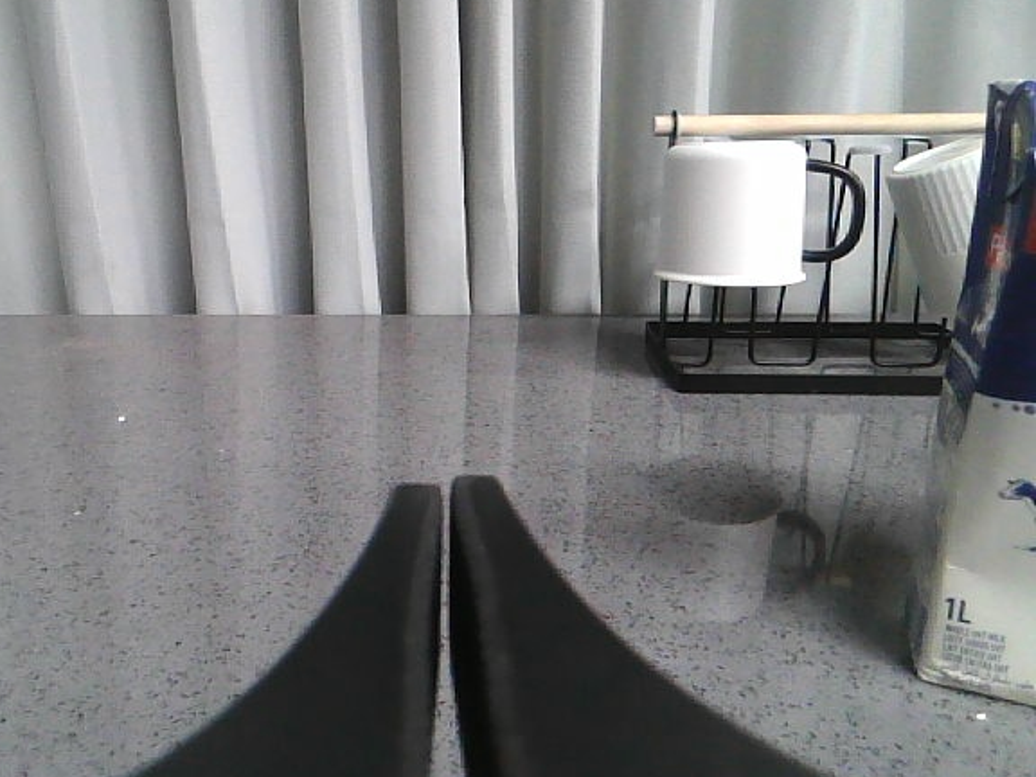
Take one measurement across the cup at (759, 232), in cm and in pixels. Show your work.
Actual span ≈ 8.6 cm
Endpoints: (759, 141), (759, 285)
Apparent span = 285 - 141 = 144 px
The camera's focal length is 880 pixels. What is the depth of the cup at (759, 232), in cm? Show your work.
Distance = focal length * actual span / apparent span = 880 * 8.6 / 144 = 52.6 cm
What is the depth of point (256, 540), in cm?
39.7
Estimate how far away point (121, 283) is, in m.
0.77
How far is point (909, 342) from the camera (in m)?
0.66
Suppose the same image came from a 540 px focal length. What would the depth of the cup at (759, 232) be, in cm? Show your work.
Distance = focal length * actual span / apparent span = 540 * 8.6 / 144 = 32.2 cm
